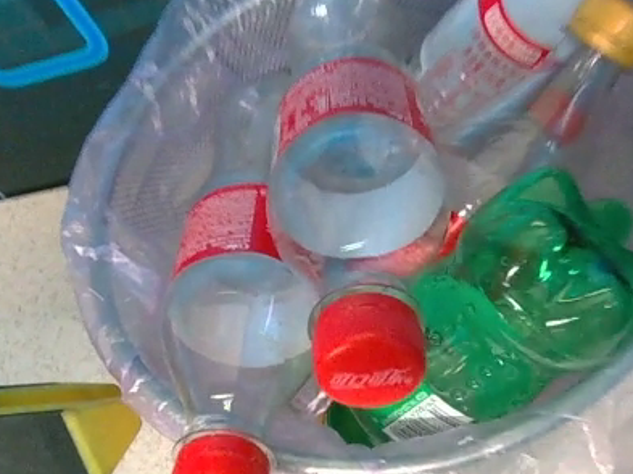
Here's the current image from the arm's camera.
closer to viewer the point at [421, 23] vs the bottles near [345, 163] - the bottles near [345, 163]
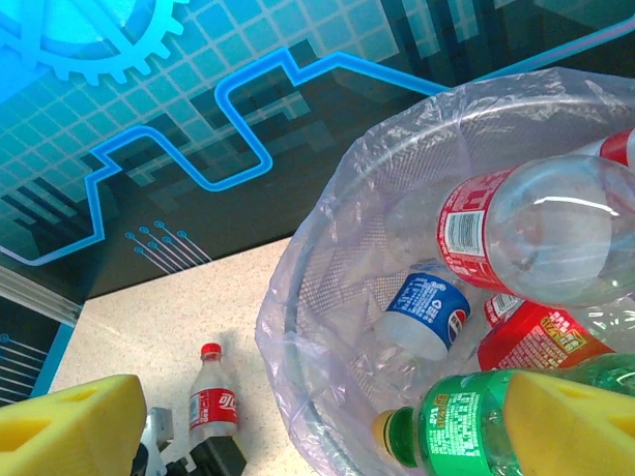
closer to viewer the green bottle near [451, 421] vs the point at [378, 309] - the green bottle near [451, 421]
